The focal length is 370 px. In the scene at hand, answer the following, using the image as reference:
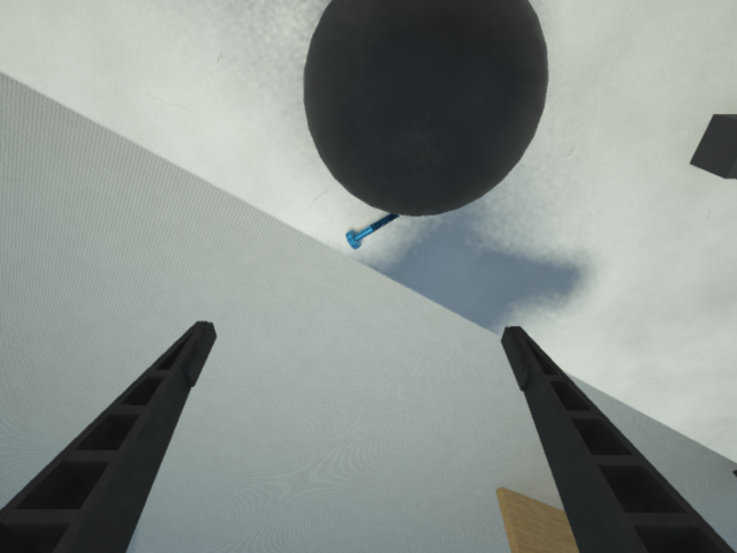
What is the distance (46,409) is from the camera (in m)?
1.525

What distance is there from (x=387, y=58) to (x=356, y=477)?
1.950 m

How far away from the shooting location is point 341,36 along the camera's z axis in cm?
8.8

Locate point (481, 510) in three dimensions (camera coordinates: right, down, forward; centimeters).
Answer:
(58.7, 121.4, 189.4)

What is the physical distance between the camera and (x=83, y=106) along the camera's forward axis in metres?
0.156

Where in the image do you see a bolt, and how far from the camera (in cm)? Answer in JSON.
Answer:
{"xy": [367, 230], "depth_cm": 17.7}

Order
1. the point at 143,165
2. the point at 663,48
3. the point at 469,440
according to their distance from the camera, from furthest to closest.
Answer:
1. the point at 469,440
2. the point at 143,165
3. the point at 663,48

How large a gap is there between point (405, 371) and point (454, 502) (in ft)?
3.291

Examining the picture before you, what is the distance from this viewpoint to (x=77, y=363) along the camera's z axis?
136.2 centimetres

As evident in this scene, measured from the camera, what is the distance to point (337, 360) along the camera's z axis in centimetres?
131.1

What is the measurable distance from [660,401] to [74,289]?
146.6 centimetres

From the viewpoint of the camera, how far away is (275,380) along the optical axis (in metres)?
1.382

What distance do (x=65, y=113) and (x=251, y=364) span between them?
900 millimetres

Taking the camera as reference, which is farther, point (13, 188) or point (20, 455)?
point (20, 455)

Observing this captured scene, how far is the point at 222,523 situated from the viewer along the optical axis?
2.066 meters

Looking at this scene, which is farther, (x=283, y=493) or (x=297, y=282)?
(x=283, y=493)

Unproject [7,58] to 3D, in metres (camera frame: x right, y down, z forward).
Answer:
(-0.145, -0.088, 0.147)

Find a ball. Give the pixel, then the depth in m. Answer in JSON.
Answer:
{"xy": [424, 98], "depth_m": 0.084}

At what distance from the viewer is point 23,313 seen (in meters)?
1.233
